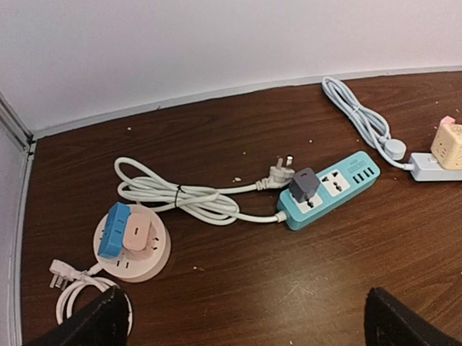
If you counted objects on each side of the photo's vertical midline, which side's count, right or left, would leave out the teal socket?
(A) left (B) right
(A)
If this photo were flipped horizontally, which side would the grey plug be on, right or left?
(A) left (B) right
(A)
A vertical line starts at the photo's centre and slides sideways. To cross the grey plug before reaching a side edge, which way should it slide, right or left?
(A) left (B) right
(B)
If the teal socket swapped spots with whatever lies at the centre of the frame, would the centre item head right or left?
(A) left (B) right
(B)
